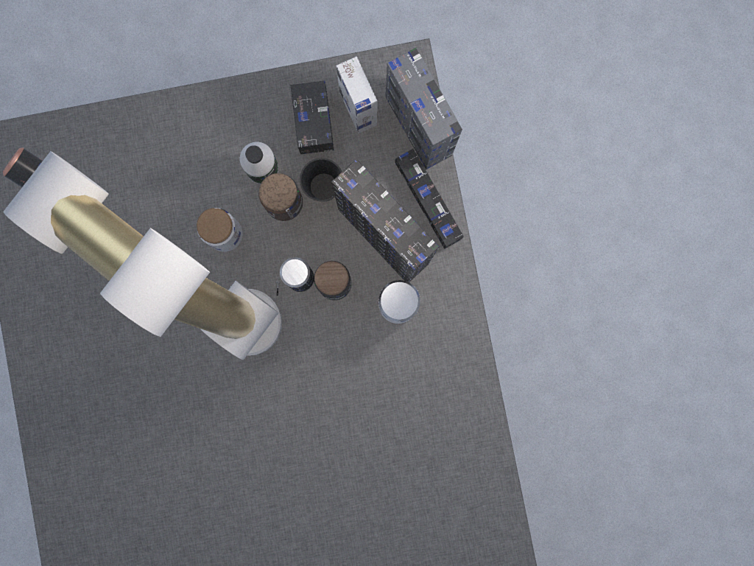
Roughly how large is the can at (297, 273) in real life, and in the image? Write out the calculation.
Physical span: about 5.0 cm
Edge pixels: (287, 284), (307, 264)
Apparent span = sqrt((307 - 287)^2 + (284 - 264)^2) = 28 px
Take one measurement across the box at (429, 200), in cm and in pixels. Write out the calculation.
Physical span: about 19.0 cm
Edge pixels: (403, 154), (454, 242)
Apparent span = sqrt((454 - 403)^2 + (242 - 154)^2) = 102 px
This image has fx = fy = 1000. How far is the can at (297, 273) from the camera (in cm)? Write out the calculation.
Distance = focal length * physical span / apparent span = 1000 * 5.0 / 28 = 178.6 cm
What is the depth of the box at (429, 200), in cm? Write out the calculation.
Distance = focal length * physical span / apparent span = 1000 * 19.0 / 102 = 186.3 cm
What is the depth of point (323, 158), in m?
1.810
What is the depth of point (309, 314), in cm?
187.1
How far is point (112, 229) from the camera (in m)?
1.270
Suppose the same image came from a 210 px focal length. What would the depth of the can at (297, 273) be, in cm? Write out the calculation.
Distance = focal length * physical span / apparent span = 210 * 5.0 / 28 = 37.5 cm
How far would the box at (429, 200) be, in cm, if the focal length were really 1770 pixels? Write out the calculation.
Distance = focal length * physical span / apparent span = 1770 * 19.0 / 102 = 329.7 cm
